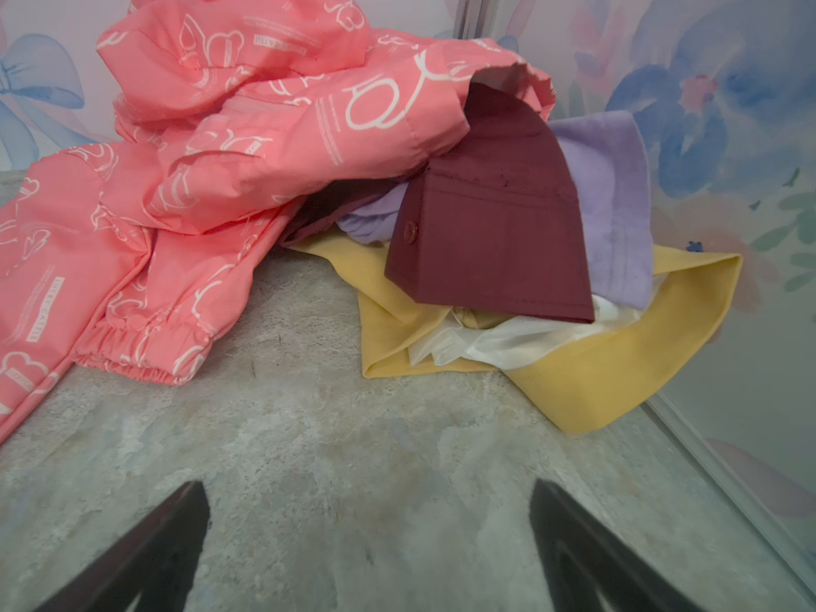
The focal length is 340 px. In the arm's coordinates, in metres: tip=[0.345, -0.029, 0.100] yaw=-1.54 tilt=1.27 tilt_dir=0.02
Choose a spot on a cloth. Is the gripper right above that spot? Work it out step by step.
Cloth: pixel (598, 375)
Going straight down, the gripper lands at: (354, 574)
Error right in the image ≈ 0.129 m
Error up in the image ≈ 0.075 m
Image right, in the arm's axes = (cos(yaw), sin(yaw)) = (cos(-1.54), sin(-1.54)) = (0.031, -1.000)
Image up, in the arm's axes = (-sin(yaw), cos(yaw)) = (1.000, 0.031)
Move = error right · image right + error up · image up = 0.129 · (0.031, -1.000) + 0.075 · (1.000, 0.031) = (0.079, -0.127) m
Goal = tip + move = (0.345, -0.029) + (0.079, -0.127) = (0.424, -0.156) m
Length of the move = √(0.079² + (-0.127)²) = 0.150 m
Lined up (within 0.02 m)? 0.150 ≥ 0.02, so no
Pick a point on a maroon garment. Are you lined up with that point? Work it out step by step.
Maroon garment: pixel (489, 247)
Going straight down, the gripper lands at: (354, 574)
Error right in the image ≈ 0.059 m
Error up in the image ≈ 0.104 m
Image right, in the arm's axes = (cos(yaw), sin(yaw)) = (cos(-1.54), sin(-1.54)) = (0.031, -1.000)
Image up, in the arm's axes = (-sin(yaw), cos(yaw)) = (1.000, 0.031)
Move = error right · image right + error up · image up = 0.059 · (0.031, -1.000) + 0.104 · (1.000, 0.031) = (0.106, -0.056) m
Goal = tip + move = (0.345, -0.029) + (0.106, -0.056) = (0.451, -0.085) m
Length of the move = √(0.106² + (-0.056)²) = 0.120 m
Lined up (within 0.02 m)? 0.120 ≥ 0.02, so no
